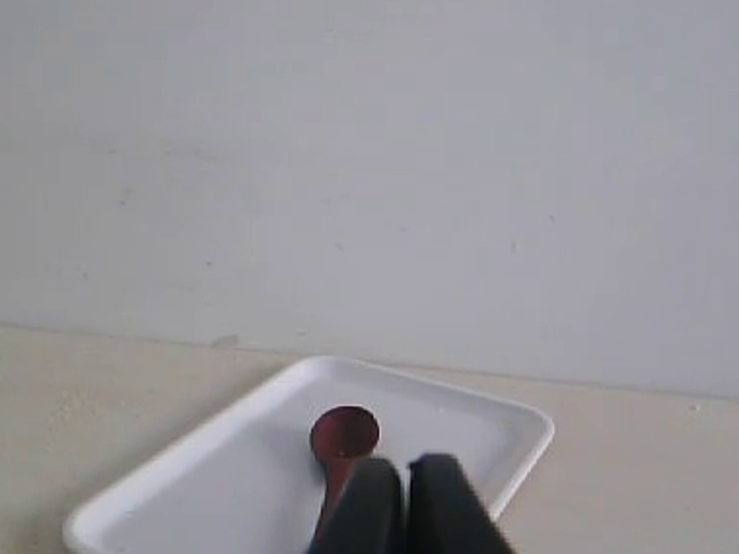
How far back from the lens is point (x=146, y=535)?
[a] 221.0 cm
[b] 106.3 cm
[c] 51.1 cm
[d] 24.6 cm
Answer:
[c] 51.1 cm
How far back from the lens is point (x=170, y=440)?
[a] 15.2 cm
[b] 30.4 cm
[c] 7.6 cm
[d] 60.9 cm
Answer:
[d] 60.9 cm
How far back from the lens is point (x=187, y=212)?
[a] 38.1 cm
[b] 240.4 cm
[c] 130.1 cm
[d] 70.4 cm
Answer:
[d] 70.4 cm
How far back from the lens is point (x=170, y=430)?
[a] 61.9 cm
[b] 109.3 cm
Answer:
[a] 61.9 cm
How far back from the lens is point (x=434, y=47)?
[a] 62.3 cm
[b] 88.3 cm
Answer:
[a] 62.3 cm
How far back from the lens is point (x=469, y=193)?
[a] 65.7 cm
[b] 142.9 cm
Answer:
[a] 65.7 cm
